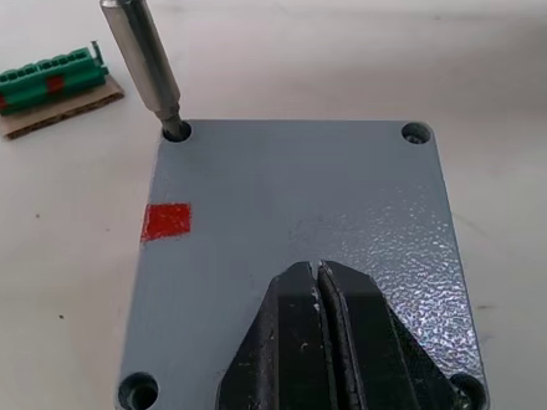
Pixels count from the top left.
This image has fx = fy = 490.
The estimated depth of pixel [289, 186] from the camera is 4.6 inches.
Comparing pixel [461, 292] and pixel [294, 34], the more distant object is pixel [294, 34].
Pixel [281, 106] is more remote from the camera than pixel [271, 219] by 4.1 inches.
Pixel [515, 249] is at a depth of 6.9 inches.
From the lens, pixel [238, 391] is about 2.5 inches away.
